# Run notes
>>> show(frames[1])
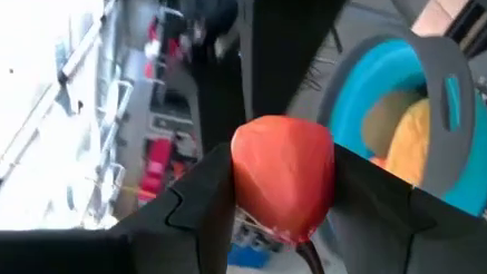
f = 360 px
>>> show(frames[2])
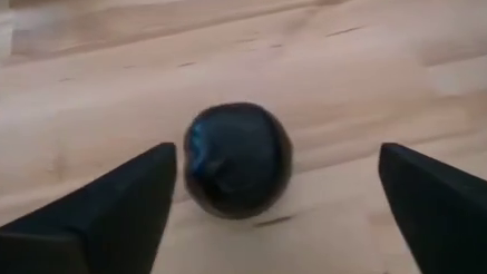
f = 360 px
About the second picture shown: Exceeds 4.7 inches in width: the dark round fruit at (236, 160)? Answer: no
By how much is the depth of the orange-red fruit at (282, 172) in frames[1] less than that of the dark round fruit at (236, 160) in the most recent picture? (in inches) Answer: 3.2 inches
